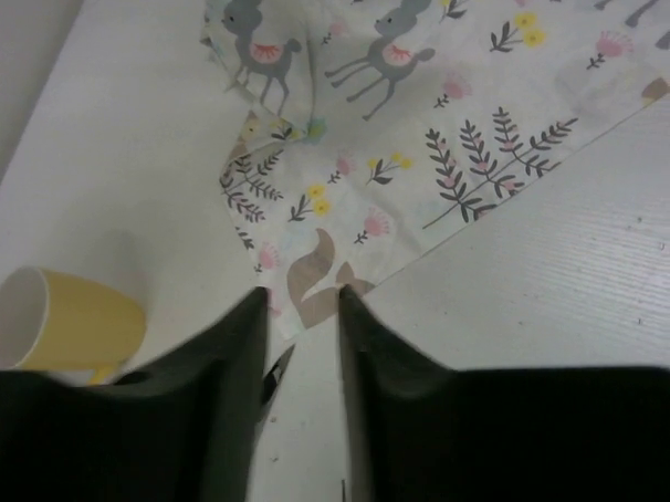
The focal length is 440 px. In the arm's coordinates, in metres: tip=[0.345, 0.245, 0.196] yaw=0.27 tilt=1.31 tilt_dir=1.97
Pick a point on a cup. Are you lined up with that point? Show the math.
Cup: at (62, 321)
Where the gripper would land if lowered vertically: (423, 355)
Gap right in the picture: about -0.243 m
Gap up in the picture: about 0.031 m
Picture right, in the arm's axes = (cos(yaw), sin(yaw)) = (cos(0.27), sin(0.27)) = (0.964, 0.267)
Picture up, in the arm's axes = (-sin(yaw), cos(yaw)) = (-0.267, 0.964)
Move = gap right * picture right + gap up * picture up = -0.243 * (0.964, 0.267) + 0.031 * (-0.267, 0.964) = (-0.243, -0.035) m
Goal = tip + move = (0.345, 0.245) + (-0.243, -0.035) = (0.102, 0.210) m
Length of the move = sqrt((-0.243)^2 + (-0.035)^2) = 0.246 m
Lined up (within 0.02 m)? 0.246 >= 0.02, so no
